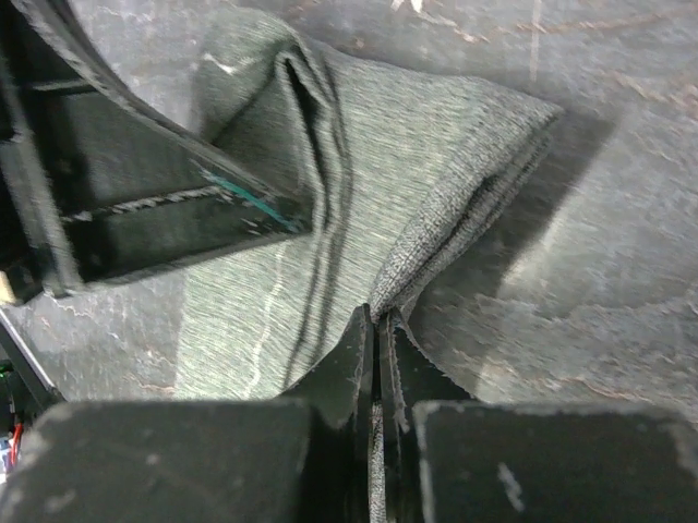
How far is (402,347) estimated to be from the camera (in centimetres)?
10.5

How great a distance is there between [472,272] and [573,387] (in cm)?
4.7

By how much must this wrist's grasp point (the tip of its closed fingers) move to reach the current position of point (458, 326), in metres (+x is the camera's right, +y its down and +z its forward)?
(0.028, 0.005, 0.011)

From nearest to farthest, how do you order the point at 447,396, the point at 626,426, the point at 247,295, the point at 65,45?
the point at 626,426, the point at 447,396, the point at 65,45, the point at 247,295

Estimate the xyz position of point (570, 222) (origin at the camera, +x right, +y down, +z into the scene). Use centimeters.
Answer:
(6.5, -1.1, 13.3)

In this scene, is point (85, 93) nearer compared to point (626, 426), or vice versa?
point (626, 426)

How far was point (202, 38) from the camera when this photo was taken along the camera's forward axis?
9.35 inches

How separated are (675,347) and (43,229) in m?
0.181

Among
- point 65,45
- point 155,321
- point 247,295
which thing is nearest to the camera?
point 65,45

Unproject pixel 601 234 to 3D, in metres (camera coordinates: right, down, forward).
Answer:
(0.072, -0.008, 0.128)

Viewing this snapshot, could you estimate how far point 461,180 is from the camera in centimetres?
13.4

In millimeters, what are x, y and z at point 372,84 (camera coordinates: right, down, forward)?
(9, -62, 165)

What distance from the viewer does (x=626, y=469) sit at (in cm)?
2.9

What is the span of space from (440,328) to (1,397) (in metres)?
0.416

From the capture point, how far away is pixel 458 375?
0.161 m

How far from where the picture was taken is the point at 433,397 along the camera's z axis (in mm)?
78

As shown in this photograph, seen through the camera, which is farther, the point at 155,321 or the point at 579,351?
the point at 155,321

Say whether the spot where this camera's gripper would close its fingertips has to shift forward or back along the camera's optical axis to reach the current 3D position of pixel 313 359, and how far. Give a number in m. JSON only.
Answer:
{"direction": "forward", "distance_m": 0.049}

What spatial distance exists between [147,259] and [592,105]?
0.148m

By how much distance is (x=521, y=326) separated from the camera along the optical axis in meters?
0.145

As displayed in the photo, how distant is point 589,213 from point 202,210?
12.6cm

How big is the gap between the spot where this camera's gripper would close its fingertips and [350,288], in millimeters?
35

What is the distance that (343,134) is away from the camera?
17.6cm

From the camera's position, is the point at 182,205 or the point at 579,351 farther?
the point at 182,205

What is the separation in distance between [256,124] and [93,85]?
0.214 feet

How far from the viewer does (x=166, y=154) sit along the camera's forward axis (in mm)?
161

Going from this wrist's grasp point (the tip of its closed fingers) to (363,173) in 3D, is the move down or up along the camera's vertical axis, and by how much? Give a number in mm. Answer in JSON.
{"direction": "up", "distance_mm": 50}
